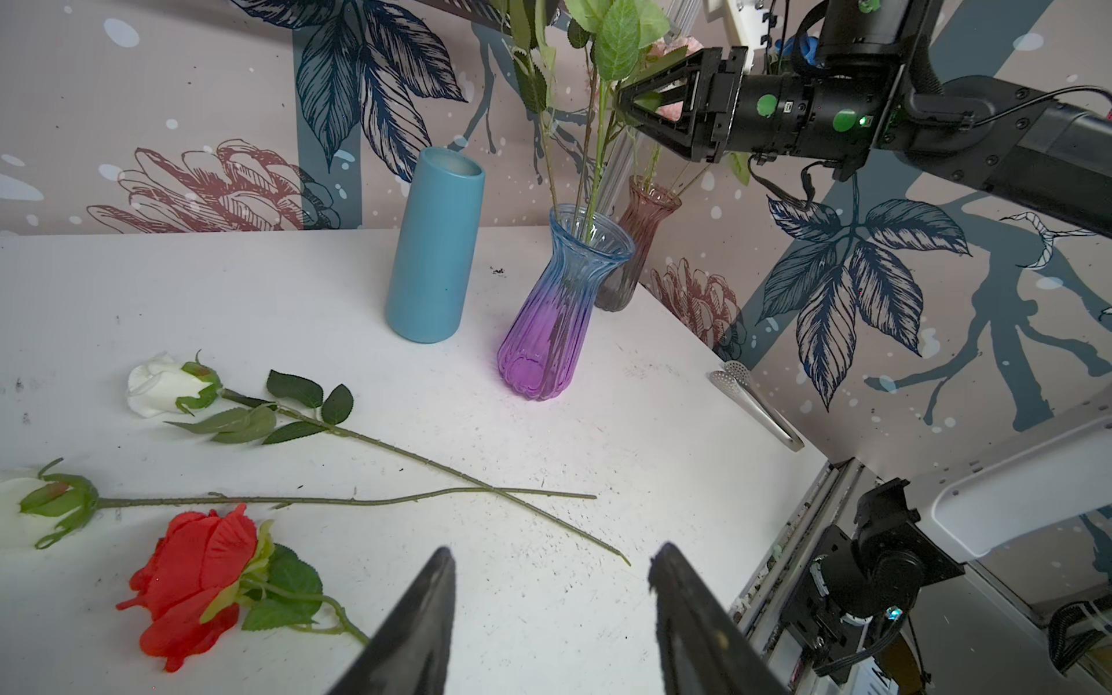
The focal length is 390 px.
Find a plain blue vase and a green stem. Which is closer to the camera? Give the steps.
Plain blue vase: pixel (438, 235), depth ≈ 43.3 cm
Green stem: pixel (229, 394), depth ≈ 38.1 cm
Comparison: 38.1 < 43.3
Closer to the camera: green stem
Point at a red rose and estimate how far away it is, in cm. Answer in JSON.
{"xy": [206, 548], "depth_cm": 25.6}
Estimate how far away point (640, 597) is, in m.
0.389
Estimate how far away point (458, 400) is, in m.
0.478
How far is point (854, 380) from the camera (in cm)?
67.4
